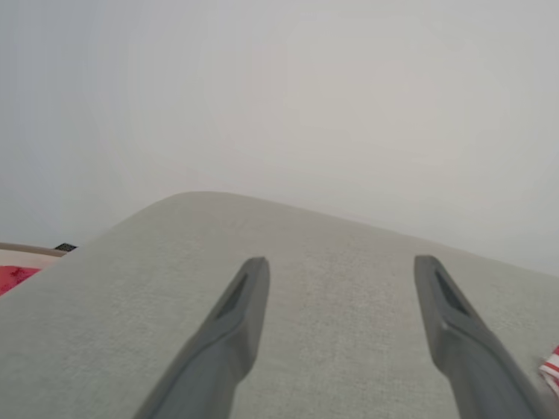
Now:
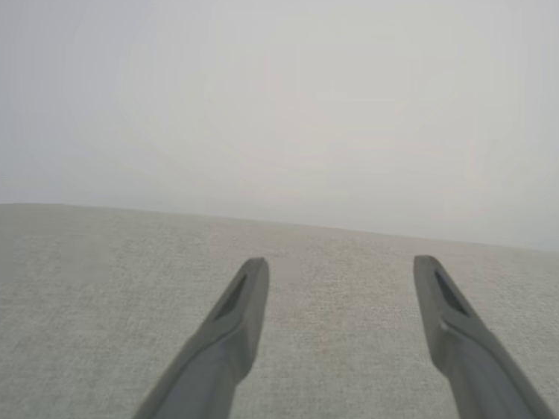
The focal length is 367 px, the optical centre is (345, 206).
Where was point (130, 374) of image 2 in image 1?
[344, 280]
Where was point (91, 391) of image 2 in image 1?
[325, 283]
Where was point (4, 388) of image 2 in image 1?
[280, 272]
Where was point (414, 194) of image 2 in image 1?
[513, 225]
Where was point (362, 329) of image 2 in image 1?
[478, 290]
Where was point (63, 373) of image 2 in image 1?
[308, 272]
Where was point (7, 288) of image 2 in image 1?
[261, 227]
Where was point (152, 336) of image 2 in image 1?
[351, 266]
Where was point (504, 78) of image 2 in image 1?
out of view
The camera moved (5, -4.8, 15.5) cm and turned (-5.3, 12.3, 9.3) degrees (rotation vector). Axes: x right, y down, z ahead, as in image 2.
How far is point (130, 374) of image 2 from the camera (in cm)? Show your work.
Same point in image 1: (344, 280)
Lens distortion: small
Corrected for the turn = (344, 280) rotated by (5.3, -12.3, -9.3) degrees = (274, 252)
Disparity in x = 274 − 130 = 144 px
Pixels from centre = 274 − 345 = -71 px
Depth = (focal length × move right − pixels from centre × move ahead) ÷ disparity = (367 × 5 − (-71) × 15.5) ÷ 144 = (1835 − (-1100.5)) ÷ 144 = 2935.5 ÷ 144 = 20.4 cm
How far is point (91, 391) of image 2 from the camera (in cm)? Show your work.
Same point in image 1: (325, 283)
Lens distortion: too large to triangulate
Estimated depth ≈ 18.8 cm
